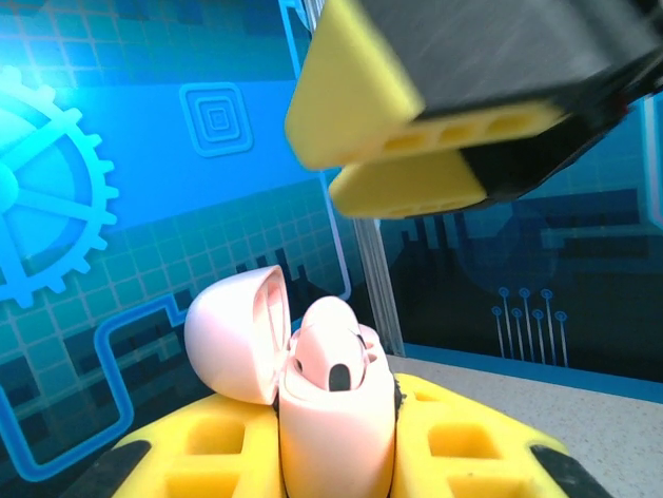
[request] the depth at the pink charging case at (339,423)? (Unit: cm)
[reply] 6.6 centimetres
[request] Which is nearest the camera out of point (110,188) and the lid at (240,332)?
[reply] the lid at (240,332)
[request] What depth would a depth sensor at the camera report for the pale earbud at (331,363)? (Unit: cm)
[reply] 7.2 centimetres
[request] Taking depth into account, what's the distance between the pale earbud at (331,363) and the lid at (240,332)? (Unit: cm)
[reply] 1.7 centimetres
[request] Point (10,202) from the pink charging case at (339,423), distance? (Unit: cm)
[reply] 55.9 centimetres
[request] Say the depth of point (362,261). (Unit: cm)
[reply] 90.7 centimetres
